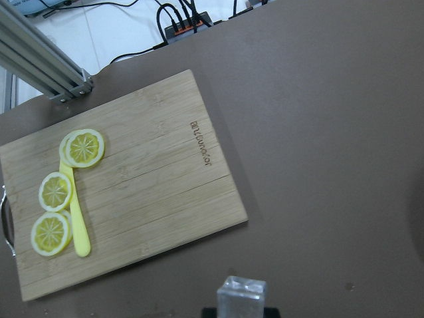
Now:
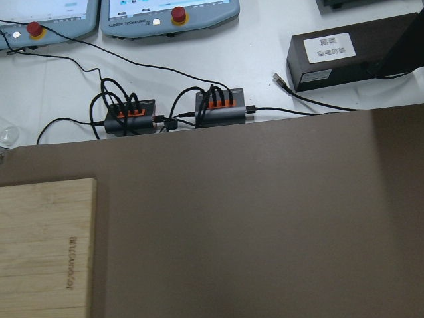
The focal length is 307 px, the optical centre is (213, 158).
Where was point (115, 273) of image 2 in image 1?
[243, 143]
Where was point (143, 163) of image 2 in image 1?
[231, 45]
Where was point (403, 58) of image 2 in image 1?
out of view
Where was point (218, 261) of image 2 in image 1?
[338, 102]
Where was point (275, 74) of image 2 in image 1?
out of view
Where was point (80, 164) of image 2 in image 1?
[171, 65]
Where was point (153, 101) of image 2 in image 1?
[205, 12]
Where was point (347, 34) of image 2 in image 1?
out of view
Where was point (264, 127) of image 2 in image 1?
out of view
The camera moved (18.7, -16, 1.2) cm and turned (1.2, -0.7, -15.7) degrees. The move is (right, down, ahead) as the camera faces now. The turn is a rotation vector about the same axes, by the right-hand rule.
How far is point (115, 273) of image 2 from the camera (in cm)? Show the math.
In image 1: (243, 143)
Lens distortion: small
Corrected for the turn = (243, 143) rotated by (-1.2, 0.7, 15.7) degrees = (249, 159)
Parallax in x = 249 − 115 = 134 px
Pixels from centre = 249 − 213 = 36 px
Depth = (focal length × move right − pixels from centre × move ahead) / parallax = (307 × 18.7 − 36 × 1.2) / 134 = (5740.9 − 43.2) / 134 = 5697.7 / 134 = 42.5 cm
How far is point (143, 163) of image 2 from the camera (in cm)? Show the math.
In image 1: (231, 45)
Lens distortion: small
Corrected for the turn = (231, 45) rotated by (-1.2, 0.7, 15.7) degrees = (263, 62)
Parallax in x = 263 − 143 = 120 px
Pixels from centre = 263 − 213 = 50 px
Depth = (focal length × move right − pixels from centre × move ahead) / parallax = (307 × 18.7 − 50 × 1.2) / 120 = (5740.9 − 60) / 120 = 5680.9 / 120 = 47.3 cm
